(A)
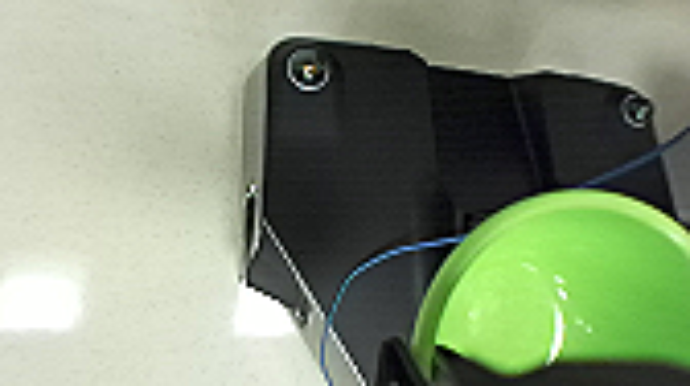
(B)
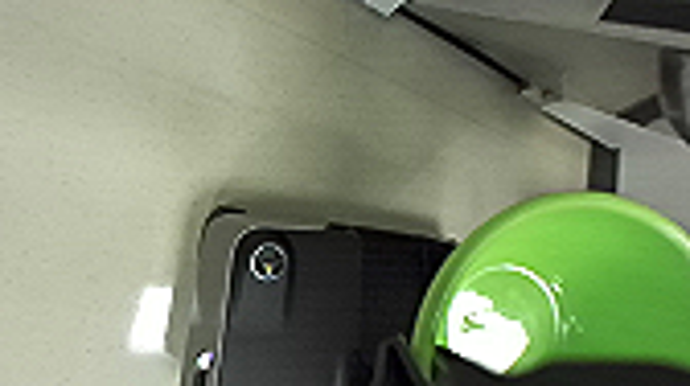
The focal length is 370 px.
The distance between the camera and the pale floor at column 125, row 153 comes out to 74.1 cm.
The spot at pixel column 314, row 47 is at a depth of 94.0 cm.
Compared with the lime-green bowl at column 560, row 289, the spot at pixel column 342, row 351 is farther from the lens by 42.0 cm.
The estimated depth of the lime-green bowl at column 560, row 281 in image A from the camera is 15.6 cm.
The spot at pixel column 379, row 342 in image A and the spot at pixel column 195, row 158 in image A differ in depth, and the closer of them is the spot at pixel column 379, row 342 in image A.
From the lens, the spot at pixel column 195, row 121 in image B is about 80.1 cm away.
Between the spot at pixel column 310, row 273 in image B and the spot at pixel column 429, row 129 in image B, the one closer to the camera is the spot at pixel column 310, row 273 in image B.
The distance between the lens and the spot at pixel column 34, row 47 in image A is 67.8 cm.
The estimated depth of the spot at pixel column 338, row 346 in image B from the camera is 58.1 cm.
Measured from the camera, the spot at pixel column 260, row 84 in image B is 86.9 cm away.
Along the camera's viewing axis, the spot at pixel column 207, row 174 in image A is 71.5 cm out.
